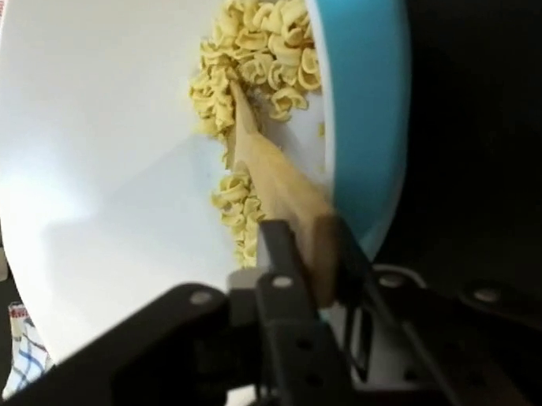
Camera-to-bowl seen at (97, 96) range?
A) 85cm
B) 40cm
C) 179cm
B)
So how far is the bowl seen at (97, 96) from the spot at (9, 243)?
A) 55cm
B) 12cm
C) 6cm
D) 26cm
B)
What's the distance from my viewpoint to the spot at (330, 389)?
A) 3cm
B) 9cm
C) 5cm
B)
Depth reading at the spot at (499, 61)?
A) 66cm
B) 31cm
B)
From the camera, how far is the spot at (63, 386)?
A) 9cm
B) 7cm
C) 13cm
A)
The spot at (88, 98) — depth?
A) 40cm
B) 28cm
A)
